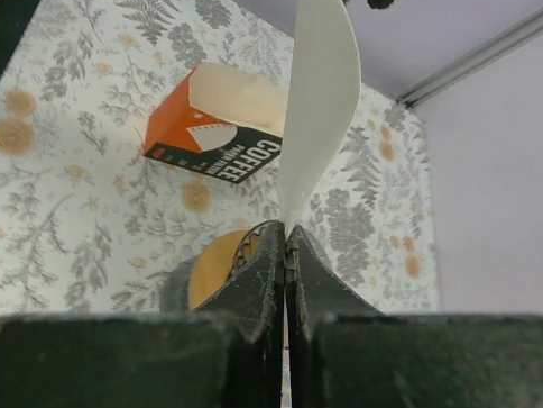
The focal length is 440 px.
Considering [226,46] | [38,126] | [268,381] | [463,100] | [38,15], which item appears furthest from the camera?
[463,100]

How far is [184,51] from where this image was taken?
60.0 cm

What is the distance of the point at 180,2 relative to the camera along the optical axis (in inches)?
24.52

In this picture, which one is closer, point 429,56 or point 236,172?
point 236,172

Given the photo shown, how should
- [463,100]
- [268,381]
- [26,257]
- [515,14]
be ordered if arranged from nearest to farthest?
[268,381]
[26,257]
[515,14]
[463,100]

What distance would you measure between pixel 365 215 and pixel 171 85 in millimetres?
360

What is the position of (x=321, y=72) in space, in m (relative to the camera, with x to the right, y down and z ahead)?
(0.017, -0.044, 0.145)

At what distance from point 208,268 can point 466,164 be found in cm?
58.8

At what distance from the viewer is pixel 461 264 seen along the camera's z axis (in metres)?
0.748

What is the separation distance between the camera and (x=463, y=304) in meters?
0.725

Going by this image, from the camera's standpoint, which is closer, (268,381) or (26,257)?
(268,381)

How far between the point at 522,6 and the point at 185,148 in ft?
2.069

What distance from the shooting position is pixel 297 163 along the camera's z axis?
0.495 feet

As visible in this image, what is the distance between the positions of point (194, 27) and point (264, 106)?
0.230 m

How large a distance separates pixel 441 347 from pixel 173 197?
509 millimetres

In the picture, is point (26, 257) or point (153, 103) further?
point (153, 103)

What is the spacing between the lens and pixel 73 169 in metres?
0.468

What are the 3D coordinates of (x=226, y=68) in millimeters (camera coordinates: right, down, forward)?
(-47, -142, 457)

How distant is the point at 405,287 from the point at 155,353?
2.399ft

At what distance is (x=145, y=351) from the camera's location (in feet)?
0.111

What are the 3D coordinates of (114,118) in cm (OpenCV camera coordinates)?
(-18.1, -9.9, 51.3)

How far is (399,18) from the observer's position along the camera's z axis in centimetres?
76.2

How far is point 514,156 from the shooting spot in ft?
2.356
